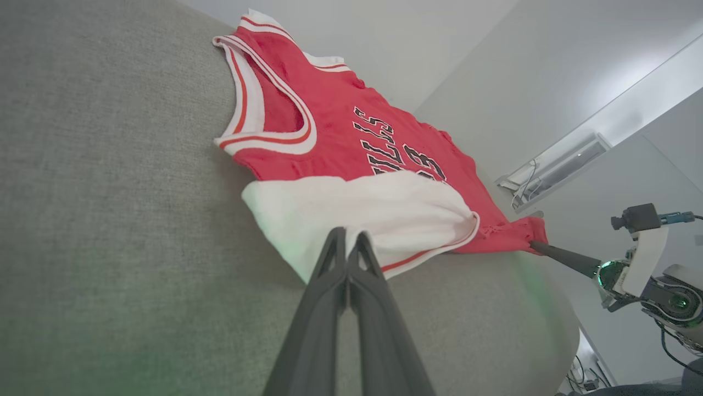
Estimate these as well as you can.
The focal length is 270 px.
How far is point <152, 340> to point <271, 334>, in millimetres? 44
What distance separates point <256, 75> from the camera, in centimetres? 21.2
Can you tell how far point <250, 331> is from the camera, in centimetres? 11.3
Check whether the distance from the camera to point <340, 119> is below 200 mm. no
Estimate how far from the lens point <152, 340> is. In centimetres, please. 9.4
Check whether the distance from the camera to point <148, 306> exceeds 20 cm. no
